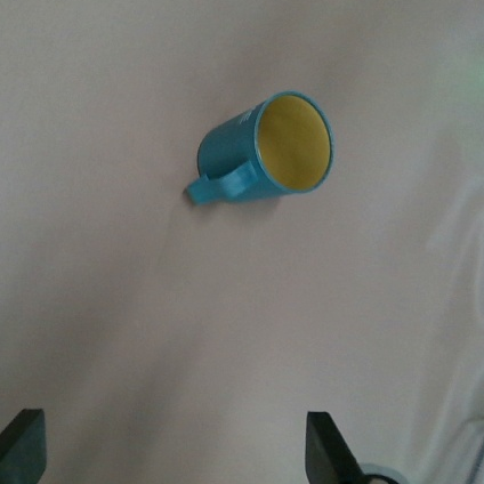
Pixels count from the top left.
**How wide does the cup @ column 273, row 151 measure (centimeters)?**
About 6.9cm.

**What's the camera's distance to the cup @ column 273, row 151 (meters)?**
About 0.388m.

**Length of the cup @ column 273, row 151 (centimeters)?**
About 11.5cm.

